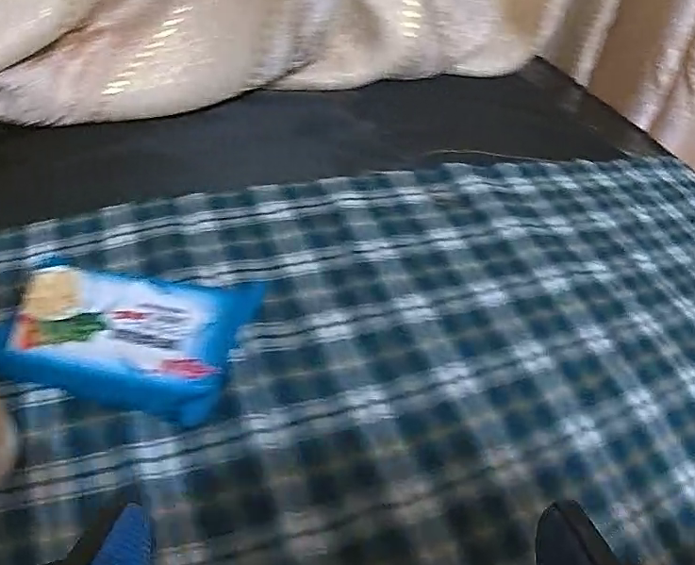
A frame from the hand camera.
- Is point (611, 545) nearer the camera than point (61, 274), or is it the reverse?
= point (611, 545)
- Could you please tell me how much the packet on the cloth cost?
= I'm sorry, but the photo doesn't show what the packet cost.
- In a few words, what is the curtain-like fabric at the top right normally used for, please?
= Covering a window or doorway
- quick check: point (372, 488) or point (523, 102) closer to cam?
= point (372, 488)
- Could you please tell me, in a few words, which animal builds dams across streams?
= The beaver
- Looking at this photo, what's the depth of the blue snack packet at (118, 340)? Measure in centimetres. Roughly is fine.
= 18
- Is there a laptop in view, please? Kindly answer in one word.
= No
